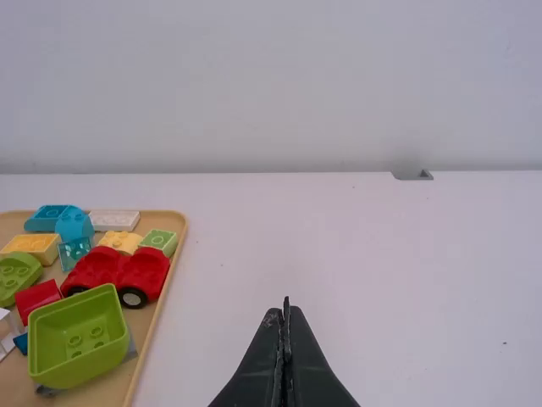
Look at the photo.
Q: In terms of distance to the camera, which is greater: the red car @ [117, 275] or the green open box @ [80, 335]?
A: The red car.
Q: Along the viewing direction, how far away is the spot at [134, 248]?
A: 37.2 cm.
Q: What's the depth to the spot at [456, 165]?
A: 60.4 cm.
Q: Between the spot at [256, 138] and the spot at [372, 226], what's closest to the camera?
A: The spot at [372, 226].
Q: depth from camera for the spot at [528, 75]
A: 52.3 cm.
Q: What's the range from the camera to the spot at [240, 187]?
A: 51.8 cm.
Q: The green open box @ [80, 335] and the red car @ [117, 275]: distance?
A: 6.8 cm.
